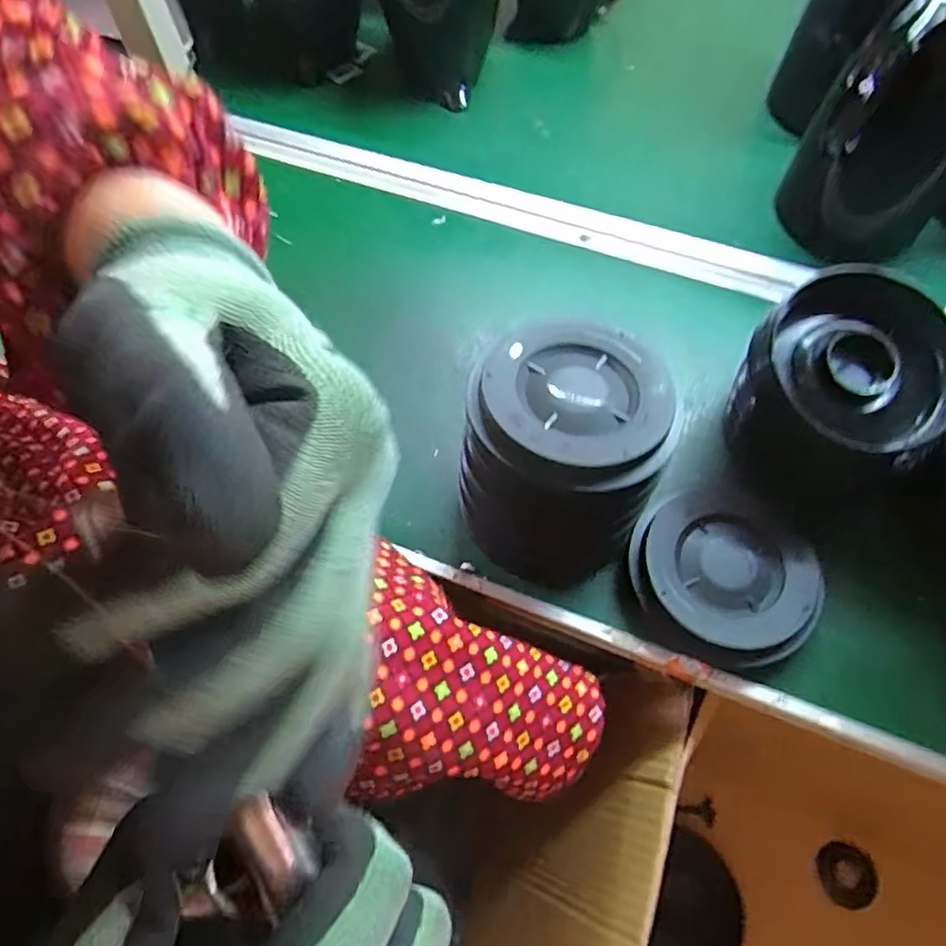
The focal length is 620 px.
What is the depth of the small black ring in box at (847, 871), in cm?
66.2
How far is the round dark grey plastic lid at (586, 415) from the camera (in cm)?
34.9
